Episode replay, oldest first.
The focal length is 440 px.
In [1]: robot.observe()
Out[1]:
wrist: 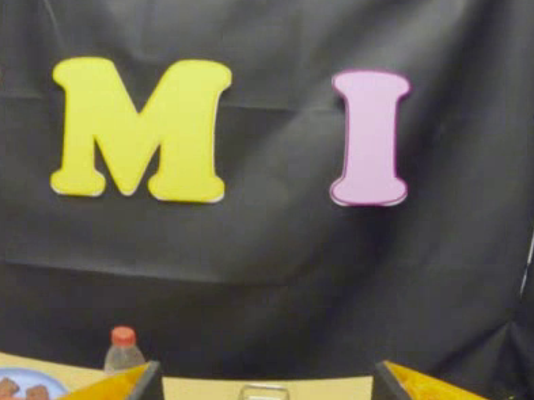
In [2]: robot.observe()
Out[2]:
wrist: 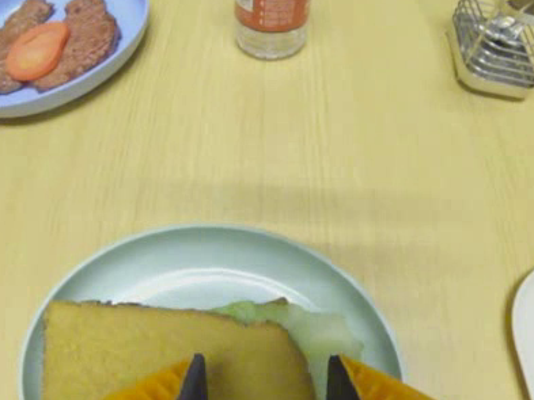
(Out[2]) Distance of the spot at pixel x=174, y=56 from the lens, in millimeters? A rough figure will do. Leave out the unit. 351
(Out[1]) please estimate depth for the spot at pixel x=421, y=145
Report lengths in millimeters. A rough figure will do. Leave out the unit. 854
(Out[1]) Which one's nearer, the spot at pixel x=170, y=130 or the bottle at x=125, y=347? bottle at x=125, y=347
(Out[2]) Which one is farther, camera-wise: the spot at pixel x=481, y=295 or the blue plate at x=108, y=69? blue plate at x=108, y=69
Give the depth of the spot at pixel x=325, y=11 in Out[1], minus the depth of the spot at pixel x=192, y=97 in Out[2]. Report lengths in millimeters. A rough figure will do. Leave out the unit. 486
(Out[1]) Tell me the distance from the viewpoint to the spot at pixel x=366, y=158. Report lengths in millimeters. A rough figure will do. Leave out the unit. 846
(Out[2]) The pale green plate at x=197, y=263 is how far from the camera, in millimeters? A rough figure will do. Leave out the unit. 247
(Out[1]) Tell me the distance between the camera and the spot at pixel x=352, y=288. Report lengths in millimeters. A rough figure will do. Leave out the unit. 914
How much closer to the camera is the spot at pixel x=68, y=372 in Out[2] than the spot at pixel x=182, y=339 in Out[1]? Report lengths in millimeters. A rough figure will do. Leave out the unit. 717
